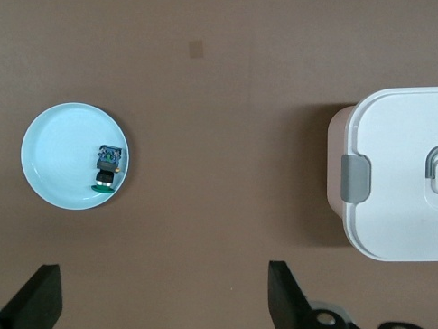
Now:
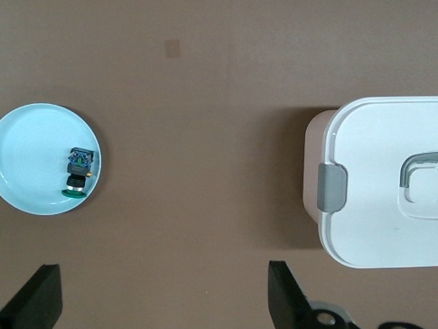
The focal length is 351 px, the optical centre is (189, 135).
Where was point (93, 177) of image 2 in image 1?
[121, 173]
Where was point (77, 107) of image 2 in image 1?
[106, 106]
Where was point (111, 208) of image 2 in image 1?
[138, 204]
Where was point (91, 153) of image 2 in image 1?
[119, 150]
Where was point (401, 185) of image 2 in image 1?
[427, 176]
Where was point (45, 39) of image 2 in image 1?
[77, 43]
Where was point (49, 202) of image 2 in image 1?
[79, 198]
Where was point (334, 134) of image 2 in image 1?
[356, 125]
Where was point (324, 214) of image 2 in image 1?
[348, 205]
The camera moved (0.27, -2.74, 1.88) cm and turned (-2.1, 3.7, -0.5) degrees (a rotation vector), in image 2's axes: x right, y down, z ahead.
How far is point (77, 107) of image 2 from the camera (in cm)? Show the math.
Same point in image 1: (106, 106)
Lens distortion: small
With the camera's turn undone = (106, 106) rotated by (2.1, -3.7, 0.5) degrees = (82, 92)
Shift in y = 92 - 107 = -15 px
Pixels from centre = 92 - 135 = -43 px
Depth = (focal length × move down - pixels from centre × move ahead) / shift = (351 × (-2.74) - (-43) × 1.88) / (-15) = (-961.74 - (-80.84)) / (-15) = -880.9 / (-15) = 58.7 cm
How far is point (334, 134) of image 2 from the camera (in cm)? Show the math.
Same point in image 1: (356, 125)
Lens distortion: small
With the camera's turn undone = (356, 125) rotated by (2.1, -3.7, 0.5) degrees = (329, 114)
Shift in y = 114 - 134 = -20 px
Pixels from centre = 114 - 135 = -21 px
Depth = (focal length × move down - pixels from centre × move ahead) / shift = (351 × (-2.74) - (-21) × 1.88) / (-20) = (-961.74 - (-39.48)) / (-20) = -922.26 / (-20) = 46.1 cm
